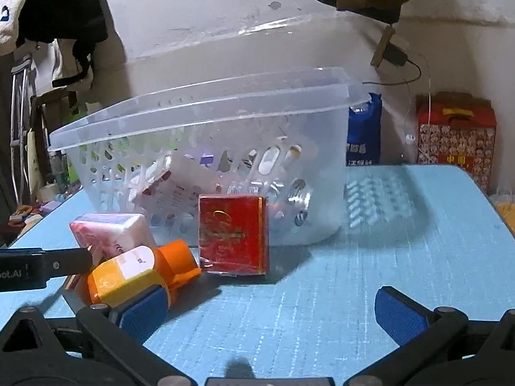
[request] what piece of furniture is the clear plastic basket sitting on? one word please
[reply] table
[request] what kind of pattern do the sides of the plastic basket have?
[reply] the sides have rows of oval cut-out holes.
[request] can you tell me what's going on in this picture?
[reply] a robot gripper is facing a blue table with a see-through plastic basket, a small red box, an orange bottle and a pink and white package on it.
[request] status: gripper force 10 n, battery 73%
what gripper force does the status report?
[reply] 10 n
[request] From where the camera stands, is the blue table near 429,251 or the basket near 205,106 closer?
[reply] The basket
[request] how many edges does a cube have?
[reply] twelve edges
